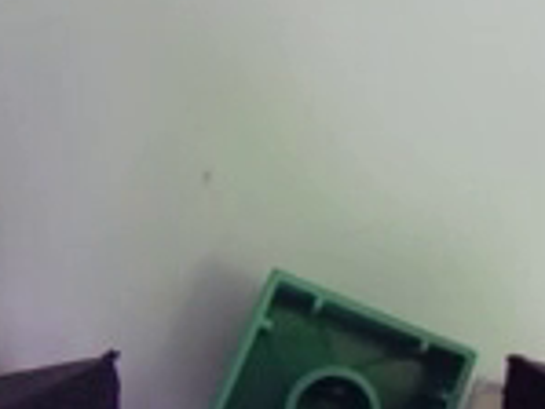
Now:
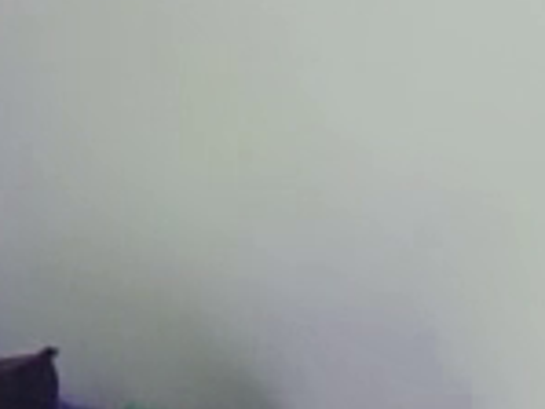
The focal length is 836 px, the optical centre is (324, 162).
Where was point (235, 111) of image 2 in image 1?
out of view
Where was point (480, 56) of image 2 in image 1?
out of view
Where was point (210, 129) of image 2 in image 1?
out of view
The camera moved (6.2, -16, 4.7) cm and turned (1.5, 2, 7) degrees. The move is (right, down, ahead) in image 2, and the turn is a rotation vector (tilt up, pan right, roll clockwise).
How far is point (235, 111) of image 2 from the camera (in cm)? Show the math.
Match in image 1: out of view, so can't triangulate
Depth ≈ 15.3 cm
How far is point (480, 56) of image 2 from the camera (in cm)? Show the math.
Match in image 1: out of view, so can't triangulate
Depth ≈ 16.0 cm
